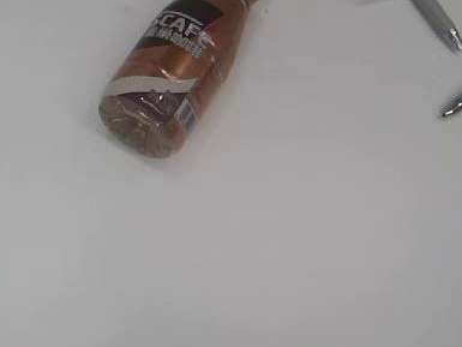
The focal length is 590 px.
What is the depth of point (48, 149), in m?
0.384
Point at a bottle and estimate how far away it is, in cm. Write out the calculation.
Position in the image: (159, 94)
Edge pixels: (147, 27), (222, 80)
Apparent size = √((222 - 147)² + (80 - 27)²) = 92 px
Real size ≈ 5.5 cm
Distance from the camera = focal length × real size / apparent size = 590 × 5.5 / 92 = 35.3 cm
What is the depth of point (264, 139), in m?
0.403
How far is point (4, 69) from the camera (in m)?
0.393
